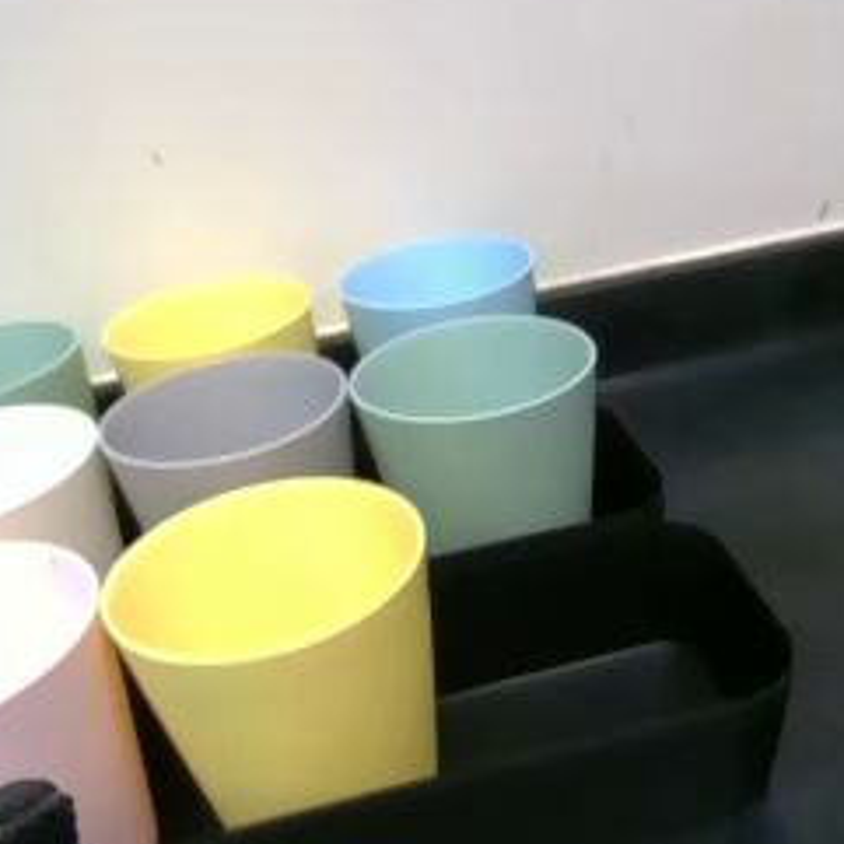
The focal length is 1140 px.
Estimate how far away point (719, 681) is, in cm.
33.5
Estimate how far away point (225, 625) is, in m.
0.291
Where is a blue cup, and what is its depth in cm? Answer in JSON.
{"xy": [450, 264], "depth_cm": 43.8}
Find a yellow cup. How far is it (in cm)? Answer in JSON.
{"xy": [271, 590], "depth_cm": 29.4}
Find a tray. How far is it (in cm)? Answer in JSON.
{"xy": [611, 639], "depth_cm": 35.0}
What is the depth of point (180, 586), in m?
0.280
